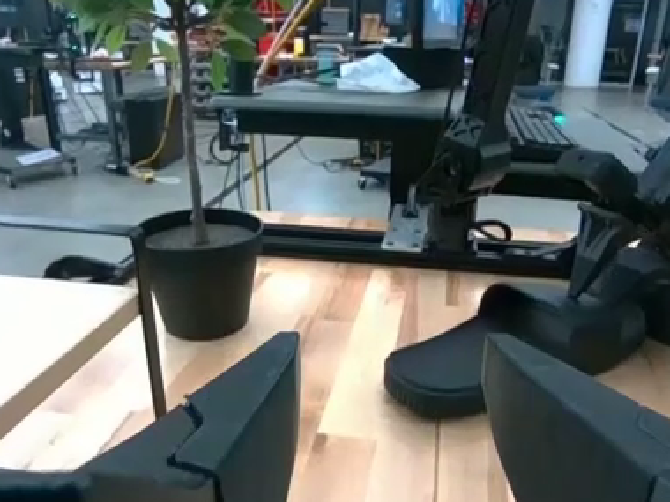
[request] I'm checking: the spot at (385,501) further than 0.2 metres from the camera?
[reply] yep
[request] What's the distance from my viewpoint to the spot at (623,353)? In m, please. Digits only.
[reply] 0.485
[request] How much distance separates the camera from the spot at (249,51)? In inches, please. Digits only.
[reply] 18.8
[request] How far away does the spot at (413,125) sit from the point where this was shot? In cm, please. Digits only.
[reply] 100.5
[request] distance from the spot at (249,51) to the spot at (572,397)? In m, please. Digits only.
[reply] 0.455
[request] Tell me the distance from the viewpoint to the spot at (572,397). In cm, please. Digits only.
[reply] 7.7
